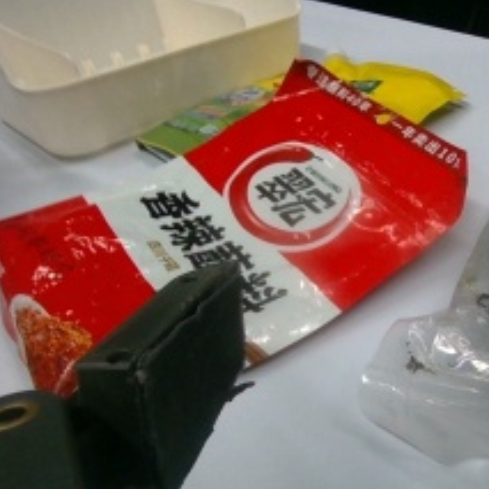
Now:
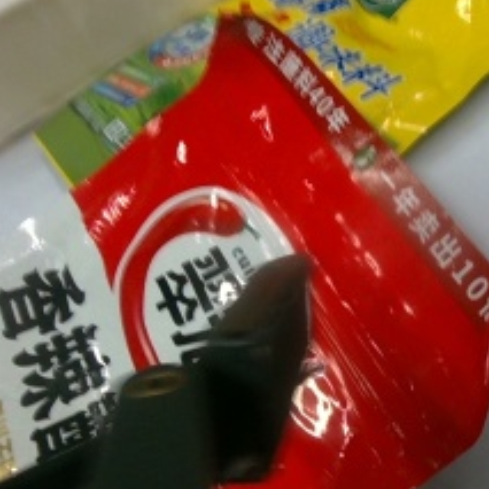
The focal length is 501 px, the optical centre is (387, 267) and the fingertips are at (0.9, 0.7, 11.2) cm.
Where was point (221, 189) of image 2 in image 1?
[295, 142]
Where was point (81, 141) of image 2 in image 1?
[179, 137]
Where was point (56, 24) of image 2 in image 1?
[164, 78]
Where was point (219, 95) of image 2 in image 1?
[288, 102]
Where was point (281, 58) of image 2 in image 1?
[327, 84]
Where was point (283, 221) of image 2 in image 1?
[336, 151]
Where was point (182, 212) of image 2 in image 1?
[269, 155]
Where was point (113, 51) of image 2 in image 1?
[188, 102]
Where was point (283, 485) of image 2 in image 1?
[348, 255]
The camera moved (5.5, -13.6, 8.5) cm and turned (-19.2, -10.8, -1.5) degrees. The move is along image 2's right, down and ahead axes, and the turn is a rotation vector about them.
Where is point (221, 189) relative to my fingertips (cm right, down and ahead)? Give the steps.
In image 1: (295, 142)
Lens distortion: small
With the camera's turn undone = (295, 142) rotated by (19.2, 10.8, 1.5) degrees = (391, -59)
Shift in y = -59 − 189 = -248 px
Pixels from centre = -59 − 267 = -326 px
Depth = (focal length × move down − pixels from centre × move ahead) / shift = (501 × (-13.6) − (-326) × 8.5) / (-248) = (-6813.6 − (-2771)) / (-248) = -4042.6 / (-248) = 16.3 cm
Right of the camera = (x − centre x) × depth / focal length = (221 − 387) × 16.3 / 501 = -5.4 cm
Down from the camera = (y − centre y) × depth / focal length = (189 − 267) × 16.3 / 501 = -2.5 cm
Offset = (right, down, depth) − fingertips = (-5.4, -2.5, 16.3) − (0.9, 0.7, 11.2) = (-6.3, -3.2, 5.1) cm
Between the fingers? no
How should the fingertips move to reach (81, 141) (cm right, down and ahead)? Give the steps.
In image 1: (179, 137)
Lens distortion: small
With the camera's turn undone = (179, 137) rotated by (19.2, 10.8, 1.5) degrees = (266, -57)
Shift in y = -57 − 141 = -198 px
Pixels from centre = -57 − 267 = -324 px
Depth = (focal length × move down − pixels from centre × move ahead) / shift = (501 × (-13.6) − (-324) × 8.5) / (-198) = (-6813.6 − (-2754)) / (-198) = -4059.6 / (-198) = 20.5 cm
Right of the camera = (x − centre x) × depth / focal length = (81 − 387) × 20.5 / 501 = -12.5 cm
Down from the camera = (y − centre y) × depth / focal length = (141 − 267) × 20.5 / 501 = -5.2 cm
Offset = (right, down, depth) − fingertips = (-12.5, -5.2, 20.5) − (0.9, 0.7, 11.2) = (-13.4, -5.9, 9.3) cm
Between the fingers? no
